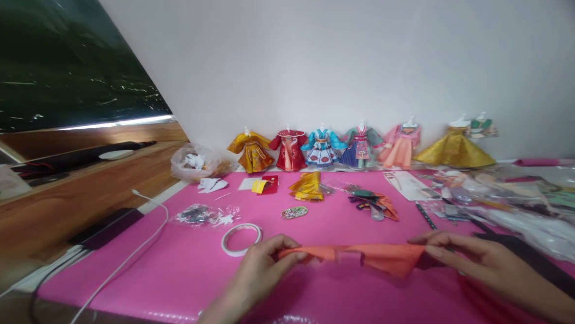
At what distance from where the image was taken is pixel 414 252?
19.5 centimetres

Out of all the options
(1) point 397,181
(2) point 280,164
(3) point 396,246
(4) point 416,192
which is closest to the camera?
(3) point 396,246

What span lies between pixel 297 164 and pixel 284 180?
10.7 centimetres

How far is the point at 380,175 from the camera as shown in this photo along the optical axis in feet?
1.95

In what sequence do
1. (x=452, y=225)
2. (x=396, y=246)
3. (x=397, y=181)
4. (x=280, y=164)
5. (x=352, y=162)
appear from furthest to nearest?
(x=280, y=164) → (x=352, y=162) → (x=397, y=181) → (x=452, y=225) → (x=396, y=246)

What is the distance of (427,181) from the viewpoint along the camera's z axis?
517mm

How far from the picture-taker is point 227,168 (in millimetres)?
723

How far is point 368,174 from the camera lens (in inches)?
24.14

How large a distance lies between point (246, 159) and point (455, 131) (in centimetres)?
78.4

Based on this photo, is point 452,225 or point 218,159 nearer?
point 452,225

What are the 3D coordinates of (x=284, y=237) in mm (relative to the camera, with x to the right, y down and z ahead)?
(-4, 152, 226)

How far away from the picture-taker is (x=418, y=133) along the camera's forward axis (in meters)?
0.53

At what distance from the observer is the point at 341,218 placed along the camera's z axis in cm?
40.6

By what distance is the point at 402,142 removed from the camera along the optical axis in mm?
562

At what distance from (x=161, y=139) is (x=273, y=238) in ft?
2.83

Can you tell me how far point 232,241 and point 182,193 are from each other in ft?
1.25

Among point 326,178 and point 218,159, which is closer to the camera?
point 326,178

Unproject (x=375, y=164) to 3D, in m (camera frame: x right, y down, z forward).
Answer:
(0.365, 0.013, 0.619)

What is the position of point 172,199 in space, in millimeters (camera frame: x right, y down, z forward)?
(-425, 184, 574)

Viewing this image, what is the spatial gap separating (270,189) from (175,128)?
61.2cm

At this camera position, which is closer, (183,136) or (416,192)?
(416,192)

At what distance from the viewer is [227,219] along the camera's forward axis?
1.429 feet

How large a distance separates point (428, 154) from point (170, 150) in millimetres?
1035
